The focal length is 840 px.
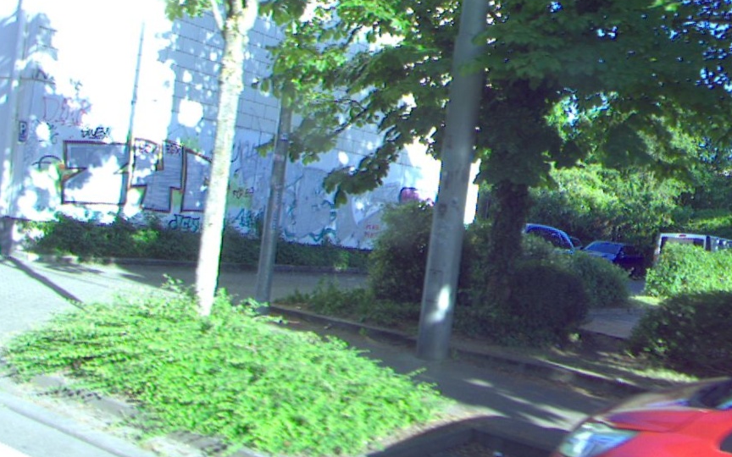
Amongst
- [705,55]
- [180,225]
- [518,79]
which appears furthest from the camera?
[180,225]

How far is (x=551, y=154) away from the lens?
825 centimetres

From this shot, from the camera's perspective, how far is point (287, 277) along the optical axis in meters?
16.6

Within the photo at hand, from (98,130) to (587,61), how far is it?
32.7 feet

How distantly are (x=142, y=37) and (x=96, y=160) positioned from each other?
221 centimetres

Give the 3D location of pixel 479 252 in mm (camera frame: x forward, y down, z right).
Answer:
(11480, 320, 1583)

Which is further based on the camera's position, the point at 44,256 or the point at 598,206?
the point at 598,206

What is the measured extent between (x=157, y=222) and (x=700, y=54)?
11.0 metres

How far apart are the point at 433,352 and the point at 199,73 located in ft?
31.8

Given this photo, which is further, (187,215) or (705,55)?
(187,215)

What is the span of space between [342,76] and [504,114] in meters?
2.90

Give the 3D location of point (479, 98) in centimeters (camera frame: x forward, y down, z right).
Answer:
(830, -125, 115)

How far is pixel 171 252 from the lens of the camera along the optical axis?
52.0 ft

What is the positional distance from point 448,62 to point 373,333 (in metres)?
2.93

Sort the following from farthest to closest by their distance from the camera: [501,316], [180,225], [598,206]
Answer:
[598,206], [180,225], [501,316]

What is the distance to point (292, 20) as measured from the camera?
29.4 ft

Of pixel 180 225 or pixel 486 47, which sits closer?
pixel 486 47

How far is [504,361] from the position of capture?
8.10 metres

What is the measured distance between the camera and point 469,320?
9.47 metres

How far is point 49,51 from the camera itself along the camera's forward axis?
14138 mm

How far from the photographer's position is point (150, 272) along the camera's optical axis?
14345 mm

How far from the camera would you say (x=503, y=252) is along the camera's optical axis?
9.75 m

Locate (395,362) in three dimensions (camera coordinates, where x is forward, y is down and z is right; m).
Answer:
(7.97, 1.23, 0.30)
